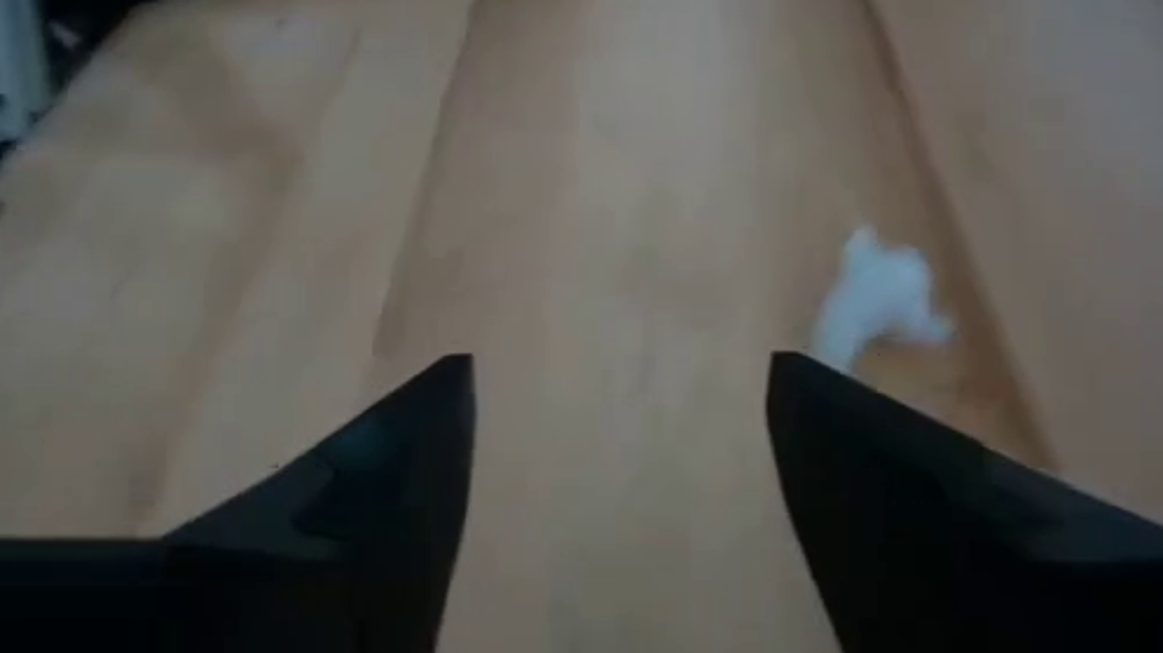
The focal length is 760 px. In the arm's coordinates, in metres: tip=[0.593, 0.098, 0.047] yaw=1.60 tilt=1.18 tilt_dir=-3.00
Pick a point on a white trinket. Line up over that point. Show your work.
White trinket: pixel (878, 296)
Spot straight below the gripper: (665, 529)
Offset right in the image ≈ 0.051 m
Offset up in the image ≈ 0.046 m
Image right, in the arm's axes = (cos(yaw), sin(yaw)) = (cos(1.60), sin(1.60)) = (-0.029, 1.000)
Image up, in the arm's axes = (-sin(yaw), cos(yaw)) = (-1.000, -0.029)
Move = offset right × image right + offset up × image up = 0.051 × (-0.029, 1.000) + 0.046 × (-1.000, -0.029) = (-0.047, 0.050) m
Target = tip + move = (0.593, 0.098) + (-0.047, 0.050) = (0.546, 0.148) m
Distance to move = √((-0.047)² + 0.050²) = 0.069 m
Already lined up (within 0.02 m)? 0.069 ≥ 0.02, so no
